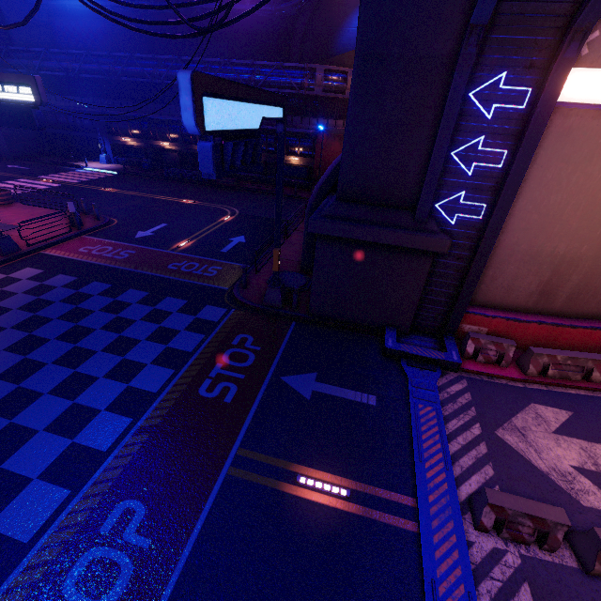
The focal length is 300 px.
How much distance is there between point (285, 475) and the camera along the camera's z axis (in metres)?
6.84

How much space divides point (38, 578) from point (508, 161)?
44.9ft

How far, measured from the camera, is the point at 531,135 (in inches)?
305

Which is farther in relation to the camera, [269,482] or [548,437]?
[548,437]

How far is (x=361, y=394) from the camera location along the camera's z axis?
9.02 m

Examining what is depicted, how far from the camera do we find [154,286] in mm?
13391

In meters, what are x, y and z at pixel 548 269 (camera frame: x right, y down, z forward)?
(8.45, -1.04, 10.22)

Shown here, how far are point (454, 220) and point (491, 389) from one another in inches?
217

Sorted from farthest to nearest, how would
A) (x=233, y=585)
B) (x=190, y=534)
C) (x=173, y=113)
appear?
1. (x=173, y=113)
2. (x=190, y=534)
3. (x=233, y=585)

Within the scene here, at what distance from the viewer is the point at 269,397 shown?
8.66 metres

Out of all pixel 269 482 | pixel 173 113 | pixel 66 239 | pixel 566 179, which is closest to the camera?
pixel 269 482

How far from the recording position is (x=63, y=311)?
37.3 ft

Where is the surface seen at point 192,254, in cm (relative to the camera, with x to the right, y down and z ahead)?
(-592, -251, 1655)

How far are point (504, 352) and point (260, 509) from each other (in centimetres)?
909

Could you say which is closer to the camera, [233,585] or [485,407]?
[233,585]

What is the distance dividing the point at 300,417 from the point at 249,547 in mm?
3069

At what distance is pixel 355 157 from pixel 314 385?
712 centimetres

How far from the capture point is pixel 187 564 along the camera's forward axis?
538 cm

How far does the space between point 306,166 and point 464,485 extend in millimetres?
31503

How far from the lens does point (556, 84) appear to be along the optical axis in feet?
23.5

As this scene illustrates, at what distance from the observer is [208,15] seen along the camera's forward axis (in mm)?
9930

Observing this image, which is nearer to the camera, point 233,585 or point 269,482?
point 233,585

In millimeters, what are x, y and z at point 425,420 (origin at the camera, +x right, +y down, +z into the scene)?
(3471, 3315, 8320)
